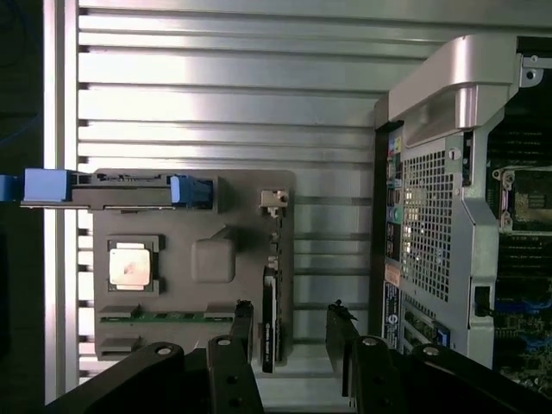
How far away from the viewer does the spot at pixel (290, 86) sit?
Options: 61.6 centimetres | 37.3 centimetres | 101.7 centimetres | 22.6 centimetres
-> 37.3 centimetres
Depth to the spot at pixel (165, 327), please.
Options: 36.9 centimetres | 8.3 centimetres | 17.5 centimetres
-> 36.9 centimetres
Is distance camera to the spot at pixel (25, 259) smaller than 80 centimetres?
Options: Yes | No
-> No
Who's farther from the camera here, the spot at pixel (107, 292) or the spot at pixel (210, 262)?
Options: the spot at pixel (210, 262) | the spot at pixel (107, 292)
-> the spot at pixel (107, 292)
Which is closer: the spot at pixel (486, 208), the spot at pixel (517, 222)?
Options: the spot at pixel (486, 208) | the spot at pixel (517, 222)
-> the spot at pixel (486, 208)
